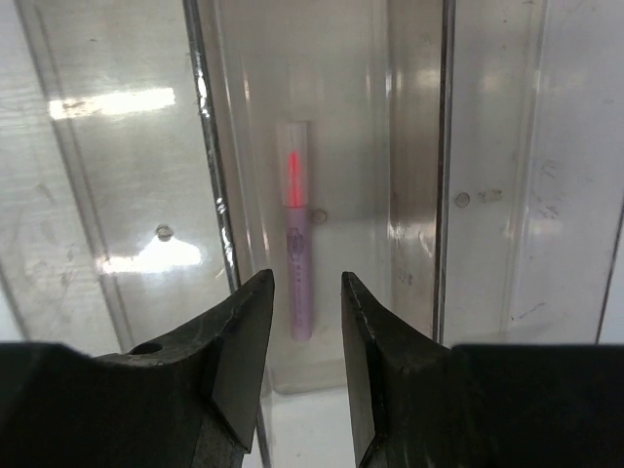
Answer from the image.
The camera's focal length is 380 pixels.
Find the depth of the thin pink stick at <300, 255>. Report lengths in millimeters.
204 millimeters.
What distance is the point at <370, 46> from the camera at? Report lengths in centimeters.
Around 17.5 centimeters.
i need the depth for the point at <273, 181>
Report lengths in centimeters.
Approximately 19.0 centimeters.
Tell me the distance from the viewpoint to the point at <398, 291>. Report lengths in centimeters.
Roughly 21.7 centimeters.
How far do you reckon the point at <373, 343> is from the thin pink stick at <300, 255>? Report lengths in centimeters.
Around 12.8 centimeters, point to point.
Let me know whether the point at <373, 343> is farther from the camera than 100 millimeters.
No
